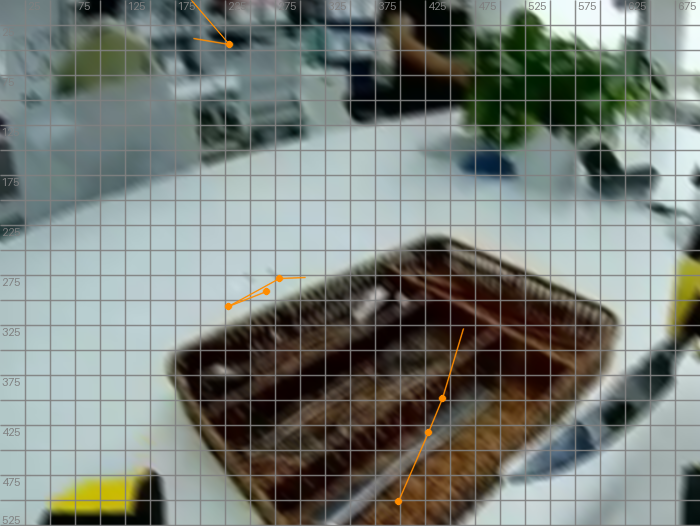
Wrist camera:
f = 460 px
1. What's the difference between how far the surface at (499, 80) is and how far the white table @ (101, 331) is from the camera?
Approximately 23.9cm.
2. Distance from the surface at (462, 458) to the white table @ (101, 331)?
Approximately 43.5cm.
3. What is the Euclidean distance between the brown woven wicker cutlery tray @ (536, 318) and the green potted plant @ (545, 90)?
Approximately 44.7cm.
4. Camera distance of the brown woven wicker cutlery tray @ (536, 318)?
Approximately 45.9cm.
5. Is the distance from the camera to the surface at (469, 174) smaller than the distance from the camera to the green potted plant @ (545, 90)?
No.
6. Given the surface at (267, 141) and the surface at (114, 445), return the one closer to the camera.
The surface at (114, 445).
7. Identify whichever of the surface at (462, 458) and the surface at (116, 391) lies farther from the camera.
The surface at (116, 391).
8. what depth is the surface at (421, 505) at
Approximately 29.1cm.
